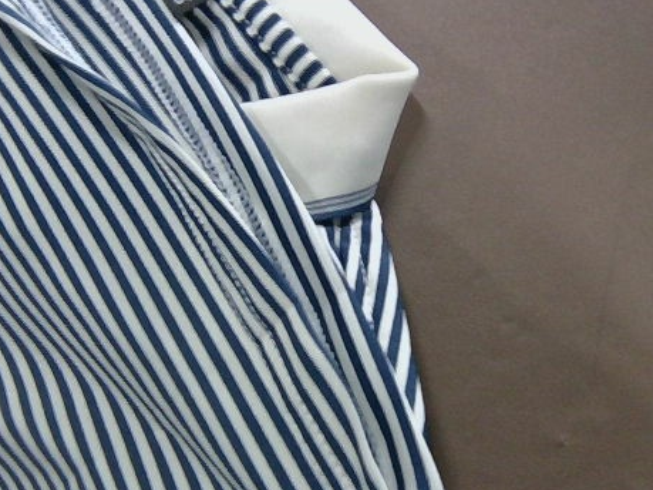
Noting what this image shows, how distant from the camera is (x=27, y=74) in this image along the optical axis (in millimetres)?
222

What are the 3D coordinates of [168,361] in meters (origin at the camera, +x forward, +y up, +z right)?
(0.194, -0.034, -0.046)

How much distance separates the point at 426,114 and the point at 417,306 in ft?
0.200

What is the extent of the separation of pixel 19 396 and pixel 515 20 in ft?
0.636

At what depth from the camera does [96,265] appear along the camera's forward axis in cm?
20.4

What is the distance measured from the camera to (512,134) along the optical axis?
202 mm

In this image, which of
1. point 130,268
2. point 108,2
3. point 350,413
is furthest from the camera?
point 108,2

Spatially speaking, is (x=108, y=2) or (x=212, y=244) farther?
(x=108, y=2)

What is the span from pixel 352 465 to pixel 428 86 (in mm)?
117

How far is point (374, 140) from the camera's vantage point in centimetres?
20.1

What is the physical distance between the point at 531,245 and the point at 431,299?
0.112ft

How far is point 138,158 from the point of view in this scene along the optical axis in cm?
21.0

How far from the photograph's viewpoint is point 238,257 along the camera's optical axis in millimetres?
196

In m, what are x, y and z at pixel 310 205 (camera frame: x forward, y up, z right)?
(0.205, 0.012, -0.005)

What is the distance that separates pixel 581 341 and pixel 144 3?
0.578 ft

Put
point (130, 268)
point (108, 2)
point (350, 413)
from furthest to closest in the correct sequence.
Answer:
point (108, 2) > point (130, 268) > point (350, 413)

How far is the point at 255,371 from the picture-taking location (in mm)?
189

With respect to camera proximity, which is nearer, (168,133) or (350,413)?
(350,413)

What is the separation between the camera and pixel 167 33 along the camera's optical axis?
217 mm

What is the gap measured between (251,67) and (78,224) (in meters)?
0.074

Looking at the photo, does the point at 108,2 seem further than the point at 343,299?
Yes

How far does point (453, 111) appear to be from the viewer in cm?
20.7

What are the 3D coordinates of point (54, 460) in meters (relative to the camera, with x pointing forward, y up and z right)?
(0.200, -0.065, -0.082)
